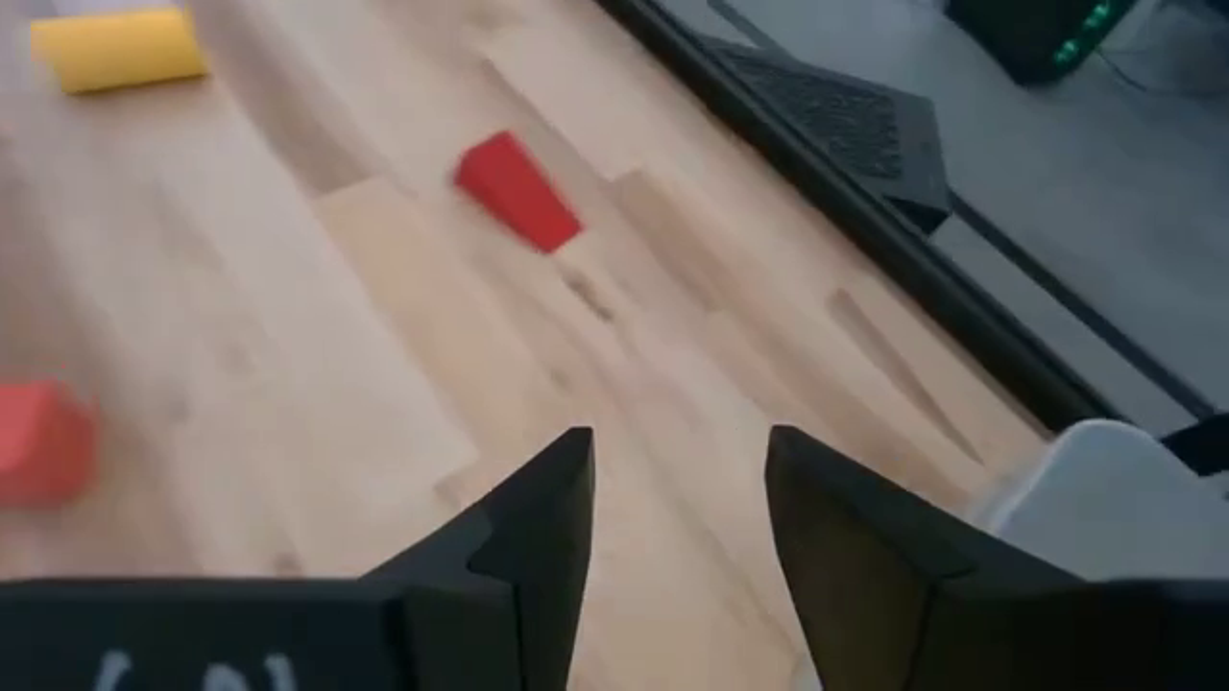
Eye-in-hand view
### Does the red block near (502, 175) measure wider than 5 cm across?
no

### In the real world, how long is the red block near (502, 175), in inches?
2.4 in

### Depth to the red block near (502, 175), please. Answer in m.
0.290 m

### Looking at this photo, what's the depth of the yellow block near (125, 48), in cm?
28.1 cm

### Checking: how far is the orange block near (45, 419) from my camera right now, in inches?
7.5 in

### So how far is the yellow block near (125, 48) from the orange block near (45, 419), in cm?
19.0 cm

